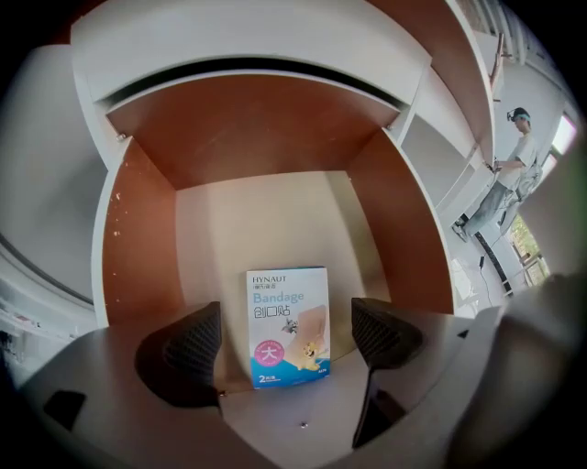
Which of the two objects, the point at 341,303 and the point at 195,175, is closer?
the point at 195,175

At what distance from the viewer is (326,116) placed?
0.11m

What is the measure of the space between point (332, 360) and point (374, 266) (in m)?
0.15

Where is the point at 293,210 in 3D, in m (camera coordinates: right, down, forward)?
(0.003, -0.034, 0.180)

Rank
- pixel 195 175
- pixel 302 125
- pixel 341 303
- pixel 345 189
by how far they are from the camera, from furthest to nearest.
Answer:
pixel 345 189
pixel 341 303
pixel 195 175
pixel 302 125

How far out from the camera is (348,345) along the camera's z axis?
0.493ft

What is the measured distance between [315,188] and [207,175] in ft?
0.49

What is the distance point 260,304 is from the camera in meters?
0.12

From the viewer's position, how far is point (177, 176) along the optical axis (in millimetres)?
128

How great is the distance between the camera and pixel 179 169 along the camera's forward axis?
0.396 ft

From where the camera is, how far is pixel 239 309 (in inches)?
5.44

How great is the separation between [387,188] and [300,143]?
0.410 feet

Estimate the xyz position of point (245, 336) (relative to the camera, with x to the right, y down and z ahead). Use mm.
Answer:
(-52, 115, 132)

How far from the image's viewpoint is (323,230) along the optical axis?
7.17 inches

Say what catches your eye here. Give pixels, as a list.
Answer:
- open drawer [138,246]

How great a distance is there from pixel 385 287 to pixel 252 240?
205mm

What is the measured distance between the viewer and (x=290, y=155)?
0.16 m

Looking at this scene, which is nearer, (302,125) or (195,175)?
(302,125)
